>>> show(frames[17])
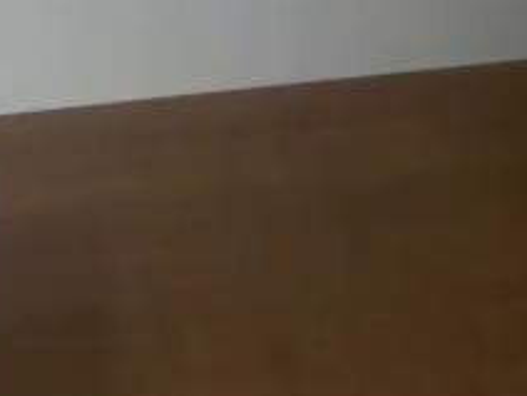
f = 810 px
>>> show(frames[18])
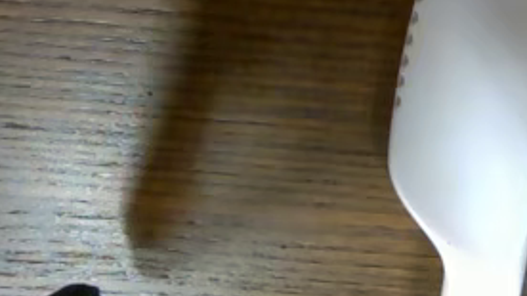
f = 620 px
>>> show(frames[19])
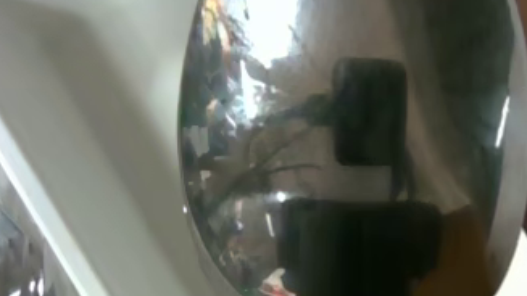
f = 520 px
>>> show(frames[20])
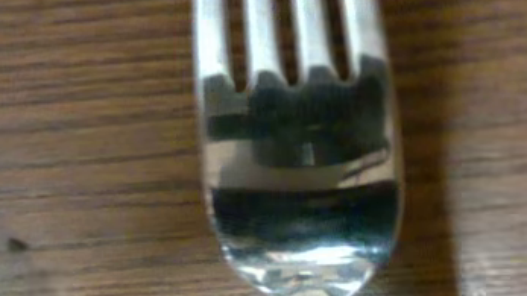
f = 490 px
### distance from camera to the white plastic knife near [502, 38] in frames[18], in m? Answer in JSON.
{"estimate_m": 0.075}

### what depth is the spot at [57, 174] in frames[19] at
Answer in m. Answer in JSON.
{"estimate_m": 0.164}

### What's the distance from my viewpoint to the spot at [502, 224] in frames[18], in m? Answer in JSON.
{"estimate_m": 0.088}

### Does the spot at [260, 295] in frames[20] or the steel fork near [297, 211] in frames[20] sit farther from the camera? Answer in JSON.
{"estimate": "spot at [260, 295] in frames[20]"}

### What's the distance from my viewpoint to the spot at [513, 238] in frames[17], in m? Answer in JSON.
{"estimate_m": 0.454}

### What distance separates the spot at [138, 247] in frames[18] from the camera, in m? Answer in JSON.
{"estimate_m": 0.111}

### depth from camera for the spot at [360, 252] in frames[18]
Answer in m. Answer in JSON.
{"estimate_m": 0.102}

